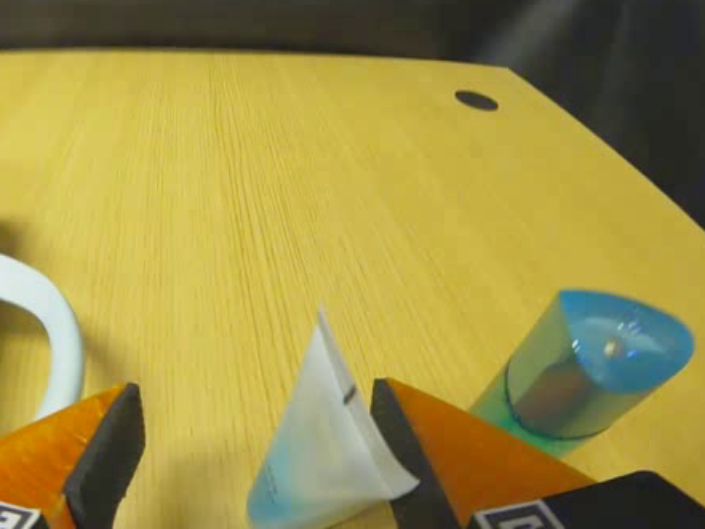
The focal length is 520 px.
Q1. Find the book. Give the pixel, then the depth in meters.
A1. I can't find the book in this picture.

Q2. At which pixel can you see the wooden bench, and how far away, in meters?
A2. (234, 203), 0.347 metres

Q3. i need the depth for point (229, 497)
A3. Looks like 0.196 metres.

